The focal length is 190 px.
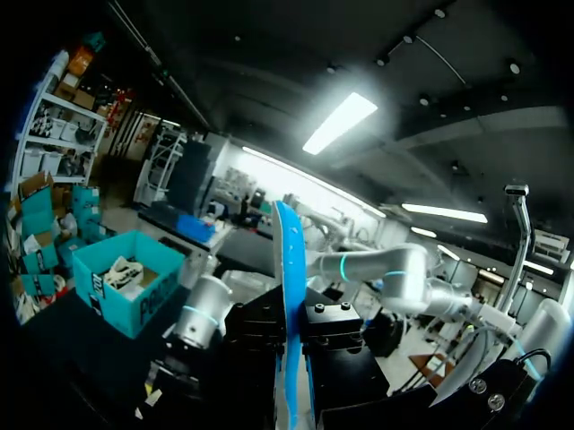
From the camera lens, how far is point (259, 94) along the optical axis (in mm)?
2996

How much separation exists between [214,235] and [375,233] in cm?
462.6

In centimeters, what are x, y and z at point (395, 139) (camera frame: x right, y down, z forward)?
(154.3, -120.9, 235.5)

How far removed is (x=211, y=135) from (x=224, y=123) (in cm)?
50.6

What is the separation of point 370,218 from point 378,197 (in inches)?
25.61

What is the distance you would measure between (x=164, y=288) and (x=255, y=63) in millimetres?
3138

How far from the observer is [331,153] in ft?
13.452

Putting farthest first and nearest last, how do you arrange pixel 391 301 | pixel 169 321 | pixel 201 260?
pixel 201 260, pixel 169 321, pixel 391 301

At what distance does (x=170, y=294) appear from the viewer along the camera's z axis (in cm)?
62.5

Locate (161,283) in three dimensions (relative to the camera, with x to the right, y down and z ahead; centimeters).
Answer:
(-44.1, 21.6, 50.5)

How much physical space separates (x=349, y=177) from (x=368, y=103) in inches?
136.50

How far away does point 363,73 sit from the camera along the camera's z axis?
166.5 centimetres

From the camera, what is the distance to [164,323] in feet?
1.515

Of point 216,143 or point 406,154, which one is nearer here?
point 406,154

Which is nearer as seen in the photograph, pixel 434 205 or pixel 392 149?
pixel 392 149

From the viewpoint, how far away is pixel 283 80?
2405 millimetres

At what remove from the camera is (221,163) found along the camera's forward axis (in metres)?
4.663

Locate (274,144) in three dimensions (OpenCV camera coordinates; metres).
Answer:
(-0.447, -1.959, 4.655)

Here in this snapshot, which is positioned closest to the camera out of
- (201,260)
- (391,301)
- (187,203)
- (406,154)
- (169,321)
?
(391,301)

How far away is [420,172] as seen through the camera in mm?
2988

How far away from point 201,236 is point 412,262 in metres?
1.519

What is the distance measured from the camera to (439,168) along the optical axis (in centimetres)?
258.0
